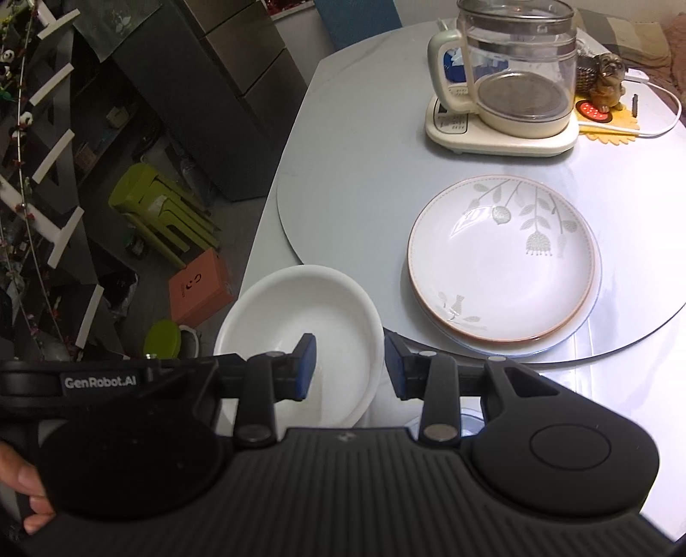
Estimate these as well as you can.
1. distance from camera to pixel column 244, row 124?
(A) 207.9 cm
(B) 130.8 cm
(C) 82.2 cm
B
2. distance from camera to pixel column 446, row 344?
(A) 14.4 cm
(B) 29.1 cm
(C) 7.2 cm
(D) 58.7 cm
B
3. distance from camera to pixel column 87, row 202?
(A) 148.9 cm
(B) 599.2 cm
(C) 74.2 cm
(D) 298.7 cm
A
4. distance from camera to pixel column 144, row 40?
(A) 30.3 cm
(B) 52.3 cm
(C) 17.6 cm
(D) 90.1 cm
D
